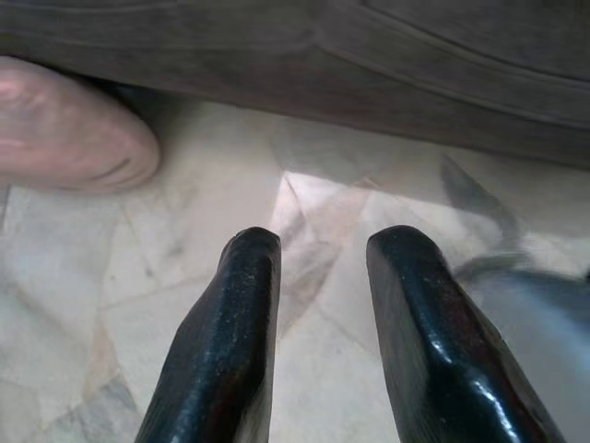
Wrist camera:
Input: Report the depth value at the pale stone floor located at [185, 278]. No need to be exact.
Output: Estimated at 700mm.
Input: If I'm looking through this camera, how far away is point [461, 112]? No need to be exact.
Output: Somewhere near 290mm.
Input: Which one's further back, point [53, 101] or point [362, 385]?
Output: It would be point [362, 385].
Input: If I'm looking through this camera, how far away is point [80, 220]? No need to be exact.
Output: 765mm from the camera.
